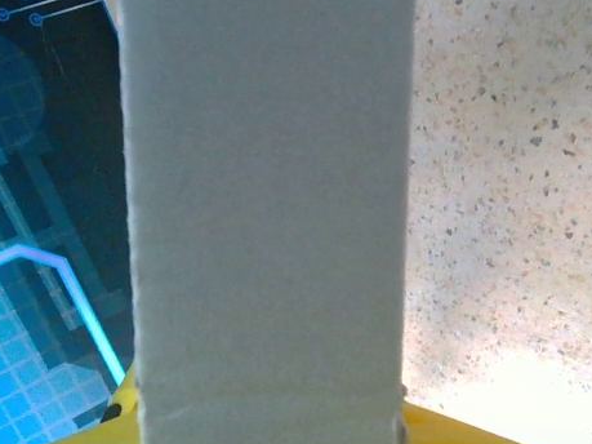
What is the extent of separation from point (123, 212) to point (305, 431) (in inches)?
30.11

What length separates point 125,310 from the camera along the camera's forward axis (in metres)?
0.780

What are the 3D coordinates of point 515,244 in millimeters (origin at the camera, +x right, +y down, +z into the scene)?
(86, 9, 203)

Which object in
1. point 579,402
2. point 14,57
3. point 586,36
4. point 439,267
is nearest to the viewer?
point 586,36

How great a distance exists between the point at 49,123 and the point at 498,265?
2.265ft

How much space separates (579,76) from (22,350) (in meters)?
0.785

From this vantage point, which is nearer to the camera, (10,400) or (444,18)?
(444,18)

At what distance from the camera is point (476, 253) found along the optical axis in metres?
0.226

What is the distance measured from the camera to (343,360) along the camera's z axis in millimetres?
54

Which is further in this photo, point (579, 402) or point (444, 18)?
point (579, 402)

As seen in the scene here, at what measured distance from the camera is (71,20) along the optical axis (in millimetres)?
724

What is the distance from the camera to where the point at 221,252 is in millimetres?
52

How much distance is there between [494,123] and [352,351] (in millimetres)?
156

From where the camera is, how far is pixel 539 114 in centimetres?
16.9

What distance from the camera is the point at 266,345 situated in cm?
5.3

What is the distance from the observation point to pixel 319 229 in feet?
0.172

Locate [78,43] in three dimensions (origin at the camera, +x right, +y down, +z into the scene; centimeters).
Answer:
(-32.1, -26.3, 72.9)

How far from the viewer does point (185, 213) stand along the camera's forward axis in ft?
0.167

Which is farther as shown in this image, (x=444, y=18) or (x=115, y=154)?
(x=115, y=154)

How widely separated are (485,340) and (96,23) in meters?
0.718

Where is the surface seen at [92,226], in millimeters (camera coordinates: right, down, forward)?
(-310, 7, 752)

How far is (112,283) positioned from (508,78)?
0.709 meters

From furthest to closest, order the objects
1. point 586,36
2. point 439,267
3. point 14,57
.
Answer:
point 14,57 > point 439,267 > point 586,36
